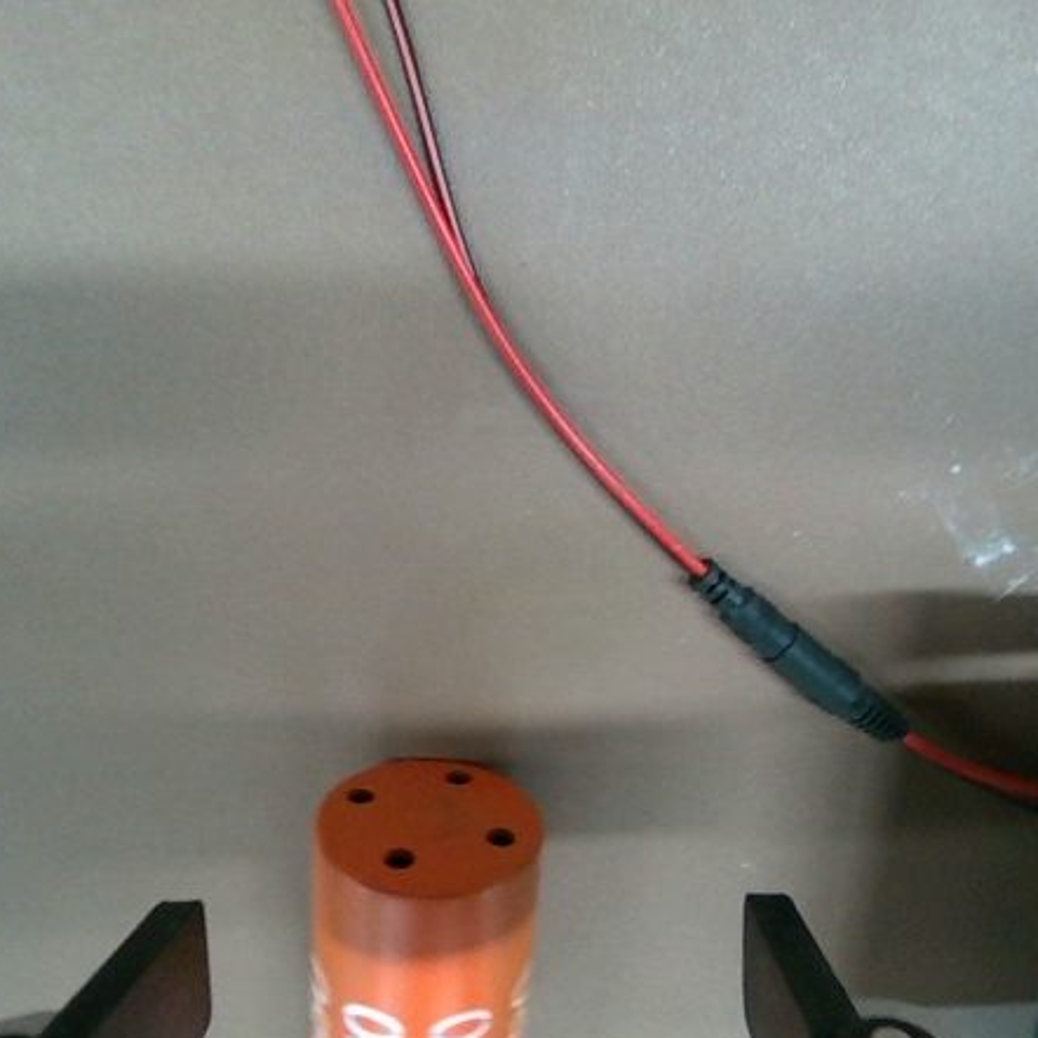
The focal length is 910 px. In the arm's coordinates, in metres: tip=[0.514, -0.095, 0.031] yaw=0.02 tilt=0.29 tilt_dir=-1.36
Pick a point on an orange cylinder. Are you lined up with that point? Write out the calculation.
Orange cylinder: pixel (428, 844)
Spot straight below the gripper: (481, 918)
Gap right in the image ≈ -0.010 m
Gap up in the image ≈ 0.008 m
Image right, in the arm's axes = (cos(yaw), sin(yaw)) = (cos(0.02), sin(0.02)) = (1.000, 0.020)
Image up, in the arm's axes = (-sin(yaw), cos(yaw)) = (-0.020, 1.000)
Move = gap right × image right + gap up × image up = -0.010 × (1.000, 0.020) + 0.008 × (-0.020, 1.000) = (-0.010, 0.008) m
Goal = tip + move = (0.514, -0.095) + (-0.010, 0.008) = (0.504, -0.087) m
Length of the move = √((-0.010)² + 0.008²) = 0.013 m
Lined up (within 0.02 m)? 0.013 < 0.02, so yes
